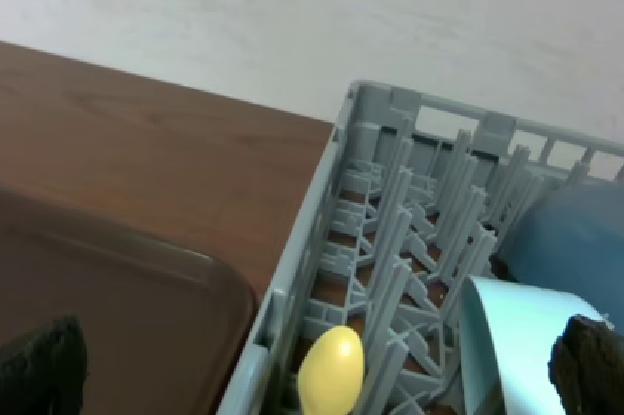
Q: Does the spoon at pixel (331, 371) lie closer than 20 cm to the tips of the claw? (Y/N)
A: Y
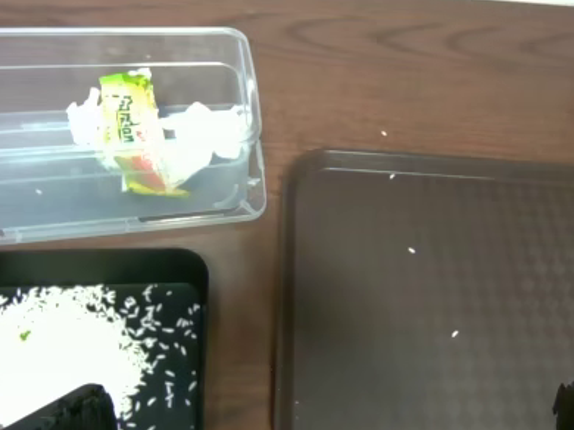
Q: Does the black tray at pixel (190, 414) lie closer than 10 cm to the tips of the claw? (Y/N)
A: N
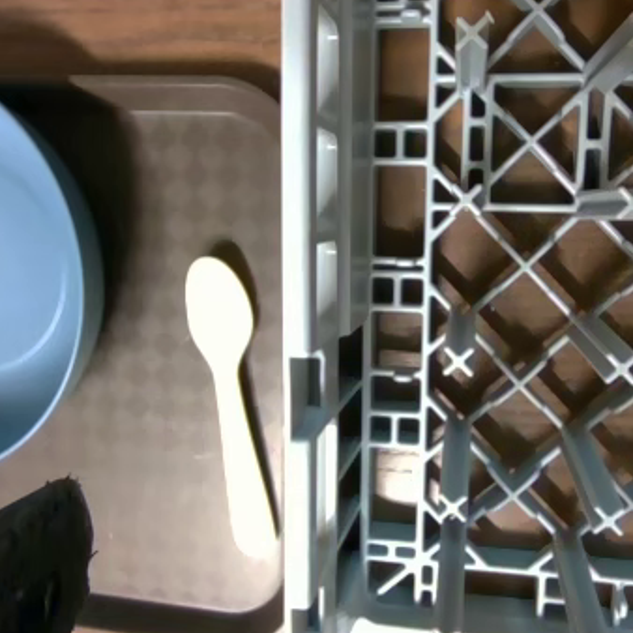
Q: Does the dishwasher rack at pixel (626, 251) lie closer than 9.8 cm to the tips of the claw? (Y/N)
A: N
